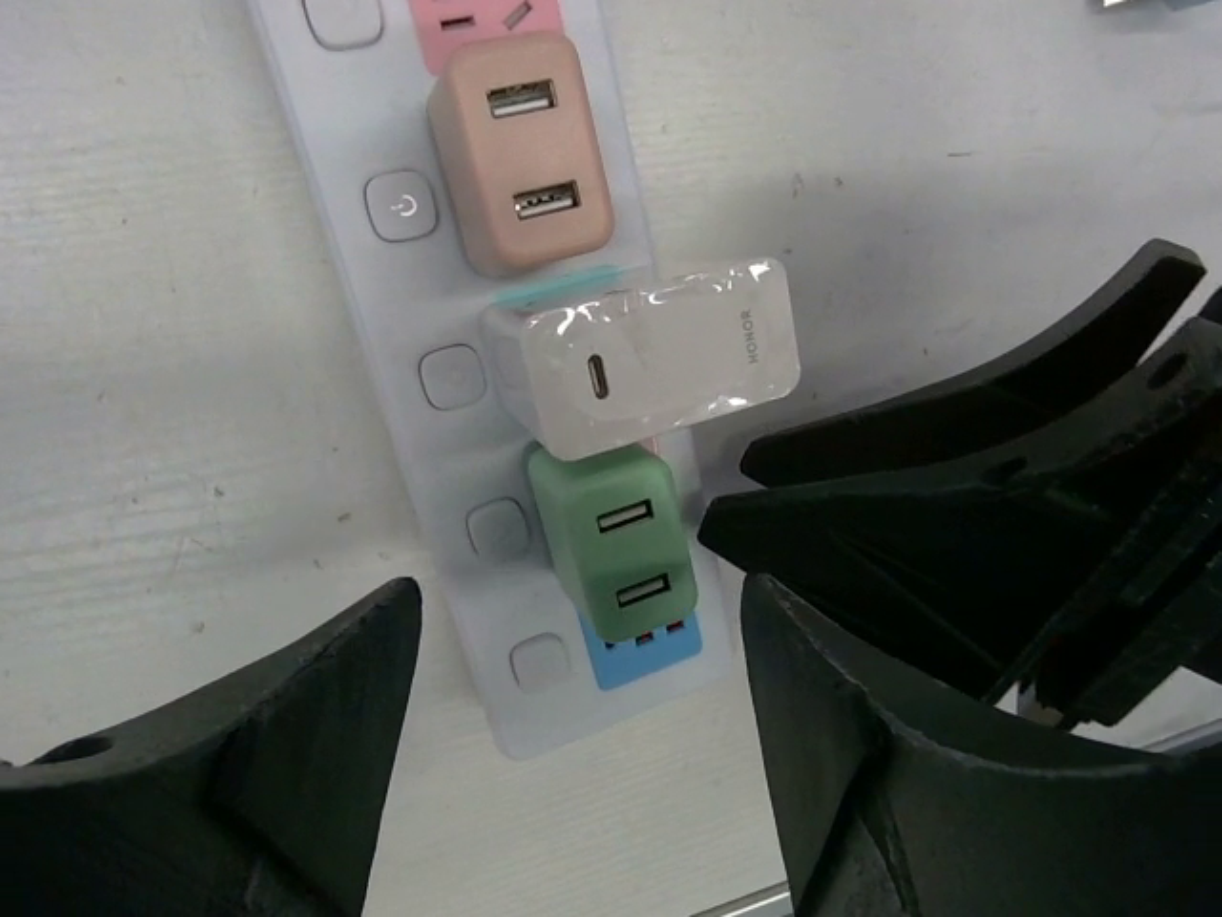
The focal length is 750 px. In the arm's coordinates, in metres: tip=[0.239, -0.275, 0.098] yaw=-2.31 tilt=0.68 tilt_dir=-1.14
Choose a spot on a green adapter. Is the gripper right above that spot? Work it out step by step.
Green adapter: pixel (615, 545)
Going straight down, the gripper lands at: (561, 558)
Offset right in the picture ≈ 0.011 m
Offset up in the picture ≈ 0.004 m
Picture right, in the arm's axes = (cos(yaw), sin(yaw)) = (cos(-2.31), sin(-2.31)) = (-0.674, -0.739)
Picture up, in the arm's axes = (-sin(yaw), cos(yaw)) = (0.739, -0.674)
Move = offset right × picture right + offset up × picture up = 0.011 × (-0.674, -0.739) + 0.004 × (0.739, -0.674) = (-0.004, -0.011) m
Target = tip + move = (0.239, -0.275) + (-0.004, -0.011) = (0.235, -0.286) m
Length of the move = √((-0.004)² + (-0.011)²) = 0.012 m
Lined up (within 0.02 m)? 0.012 < 0.02, so yes
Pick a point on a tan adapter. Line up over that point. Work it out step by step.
Tan adapter: pixel (520, 155)
Going straight down, the gripper lands at: (561, 558)
Offset right in the picture ≈ -0.007 m
Offset up in the picture ≈ 0.083 m
Picture right, in the arm's axes = (cos(yaw), sin(yaw)) = (cos(-2.31), sin(-2.31)) = (-0.674, -0.739)
Picture up, in the arm's axes = (-sin(yaw), cos(yaw)) = (0.739, -0.674)
Move = offset right × picture right + offset up × picture up = -0.007 × (-0.674, -0.739) + 0.083 × (0.739, -0.674) = (0.066, -0.051) m
Target = tip + move = (0.239, -0.275) + (0.066, -0.051) = (0.305, -0.326) m
Length of the move = √(0.066² + (-0.051)²) = 0.083 m
Already lined up (within 0.02 m)? 0.083 ≥ 0.02, so no
